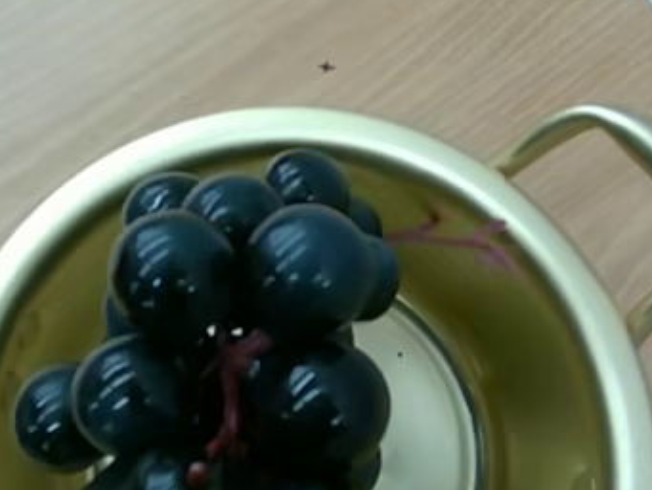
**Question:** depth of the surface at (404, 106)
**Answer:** 10.8 in.

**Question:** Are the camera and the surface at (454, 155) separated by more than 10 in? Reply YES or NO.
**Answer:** NO.

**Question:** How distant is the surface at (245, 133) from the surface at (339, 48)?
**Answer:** 4.2 in.

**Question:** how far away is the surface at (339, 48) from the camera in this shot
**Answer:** 11.0 in.

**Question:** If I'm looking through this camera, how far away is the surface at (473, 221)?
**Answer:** 7.2 in.

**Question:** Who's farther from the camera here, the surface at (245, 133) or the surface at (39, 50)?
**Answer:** The surface at (39, 50).

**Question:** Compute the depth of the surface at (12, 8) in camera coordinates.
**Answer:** 11.0 in.

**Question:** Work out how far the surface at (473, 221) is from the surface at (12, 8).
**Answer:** 7.9 in.

